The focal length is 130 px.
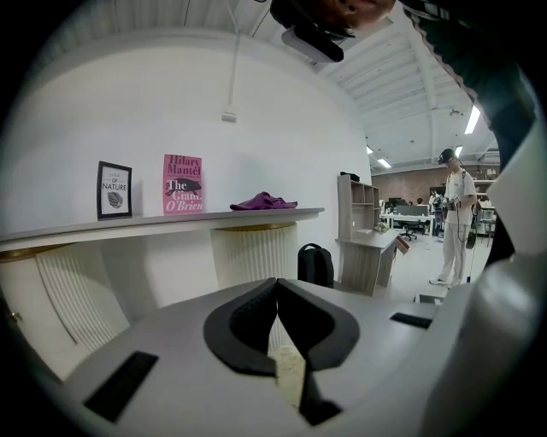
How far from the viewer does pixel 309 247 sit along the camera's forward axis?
0.871 meters

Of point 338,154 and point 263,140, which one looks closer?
point 263,140

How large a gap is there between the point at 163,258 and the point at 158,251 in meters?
0.042

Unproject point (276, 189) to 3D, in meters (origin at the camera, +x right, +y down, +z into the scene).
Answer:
(0.017, -0.168, 0.777)

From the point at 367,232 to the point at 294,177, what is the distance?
3.436ft

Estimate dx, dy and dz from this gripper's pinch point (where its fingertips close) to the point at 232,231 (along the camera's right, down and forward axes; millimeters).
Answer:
(-100, -21, 174)

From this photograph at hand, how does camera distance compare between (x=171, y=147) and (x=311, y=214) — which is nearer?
(x=311, y=214)

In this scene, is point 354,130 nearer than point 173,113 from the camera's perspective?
No

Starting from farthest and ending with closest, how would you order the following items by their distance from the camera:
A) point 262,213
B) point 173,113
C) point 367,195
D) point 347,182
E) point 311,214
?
point 367,195, point 347,182, point 173,113, point 311,214, point 262,213

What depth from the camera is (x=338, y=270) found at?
1129mm

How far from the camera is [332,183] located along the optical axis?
104.3 centimetres

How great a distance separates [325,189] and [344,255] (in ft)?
2.104

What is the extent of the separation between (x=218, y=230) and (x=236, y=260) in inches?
3.46

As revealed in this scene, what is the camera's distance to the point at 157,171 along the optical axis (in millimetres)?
470

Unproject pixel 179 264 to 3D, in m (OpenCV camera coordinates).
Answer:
(-0.473, 0.237, 0.549)

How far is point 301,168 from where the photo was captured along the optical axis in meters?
0.869

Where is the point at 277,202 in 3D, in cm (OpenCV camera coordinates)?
(0.9, -3.8, 33.3)

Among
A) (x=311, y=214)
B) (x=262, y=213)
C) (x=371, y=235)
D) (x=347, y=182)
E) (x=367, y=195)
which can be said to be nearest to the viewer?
(x=262, y=213)

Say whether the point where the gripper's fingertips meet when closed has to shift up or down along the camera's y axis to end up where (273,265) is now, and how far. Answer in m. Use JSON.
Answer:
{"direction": "down", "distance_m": 0.063}

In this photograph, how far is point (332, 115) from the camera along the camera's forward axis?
1092 millimetres

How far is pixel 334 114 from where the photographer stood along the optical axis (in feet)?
3.631

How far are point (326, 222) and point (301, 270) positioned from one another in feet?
1.588

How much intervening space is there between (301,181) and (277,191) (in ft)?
0.701

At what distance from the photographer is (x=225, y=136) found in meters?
0.616

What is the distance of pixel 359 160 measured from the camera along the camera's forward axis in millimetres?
1339

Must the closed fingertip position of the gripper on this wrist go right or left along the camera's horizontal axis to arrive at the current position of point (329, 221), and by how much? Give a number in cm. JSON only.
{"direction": "right", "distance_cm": 45.8}

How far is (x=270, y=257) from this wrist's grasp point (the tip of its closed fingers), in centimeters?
19.4
